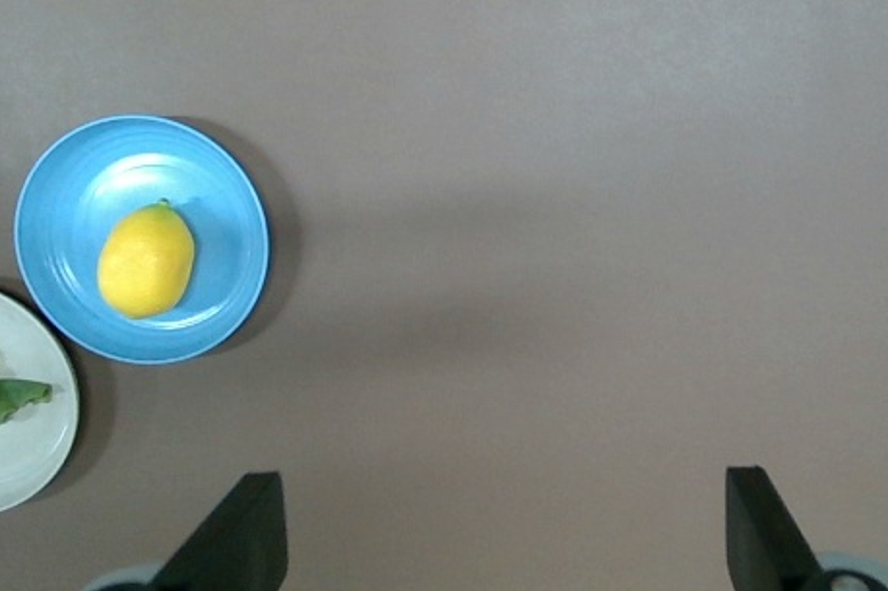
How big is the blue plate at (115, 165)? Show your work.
Physical size: about 19.6 cm
Edges: (16, 240), (268, 240)
Apparent size = 268 - 16 = 252 px
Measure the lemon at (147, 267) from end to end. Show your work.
Physical size: about 7.5 cm
Edges: (123, 219), (168, 309)
Apparent size = sqrt((168 - 123)^2 + (309 - 219)^2) = 101 px
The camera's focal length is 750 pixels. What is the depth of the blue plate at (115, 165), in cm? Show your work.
Distance from the camera = focal length * physical size / apparent size = 750 * 19.6 / 252 = 58.3 cm
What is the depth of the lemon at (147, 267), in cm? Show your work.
Distance from the camera = focal length * physical size / apparent size = 750 * 7.5 / 101 = 55.7 cm
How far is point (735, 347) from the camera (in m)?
0.615
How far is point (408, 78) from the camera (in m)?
0.591
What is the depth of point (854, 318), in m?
0.613
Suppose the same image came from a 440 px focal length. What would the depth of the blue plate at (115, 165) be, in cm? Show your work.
Distance from the camera = focal length * physical size / apparent size = 440 * 19.6 / 252 = 34.2 cm
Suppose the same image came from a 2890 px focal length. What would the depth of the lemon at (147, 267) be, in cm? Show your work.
Distance from the camera = focal length * physical size / apparent size = 2890 * 7.5 / 101 = 214.6 cm
